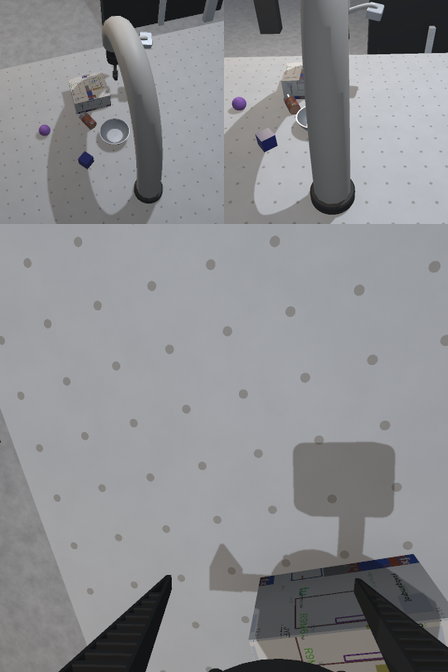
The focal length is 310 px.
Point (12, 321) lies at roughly 26 cm from the camera.
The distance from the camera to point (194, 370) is 23 cm.
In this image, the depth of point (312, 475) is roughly 22 cm.
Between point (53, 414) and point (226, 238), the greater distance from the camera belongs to point (53, 414).
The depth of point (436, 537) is 21 cm.
